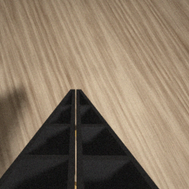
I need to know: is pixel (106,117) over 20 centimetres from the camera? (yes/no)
Yes.
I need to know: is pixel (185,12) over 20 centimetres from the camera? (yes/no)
Yes.
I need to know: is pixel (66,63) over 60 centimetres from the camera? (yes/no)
No.
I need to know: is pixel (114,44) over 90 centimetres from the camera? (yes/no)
No.
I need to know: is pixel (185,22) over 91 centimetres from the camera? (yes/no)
No.
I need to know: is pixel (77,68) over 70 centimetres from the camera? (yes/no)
No.
